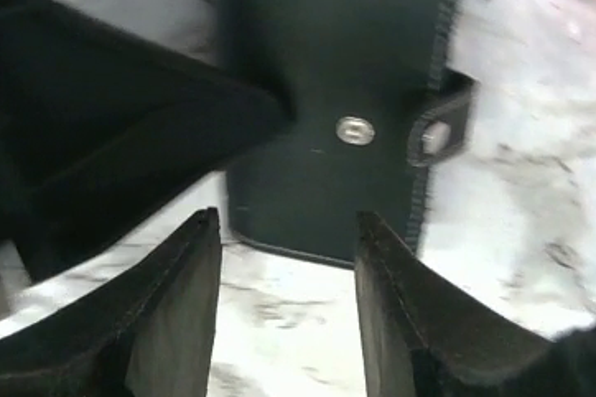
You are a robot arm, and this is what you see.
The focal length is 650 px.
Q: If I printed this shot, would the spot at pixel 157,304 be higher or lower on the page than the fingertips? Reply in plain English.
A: The spot at pixel 157,304 is lower in the shot.
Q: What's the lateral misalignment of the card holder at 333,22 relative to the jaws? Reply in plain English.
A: Roughly 13 mm right for the card holder at 333,22.
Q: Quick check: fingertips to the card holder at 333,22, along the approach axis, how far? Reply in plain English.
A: About 68 mm.
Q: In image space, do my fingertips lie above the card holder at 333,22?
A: No.
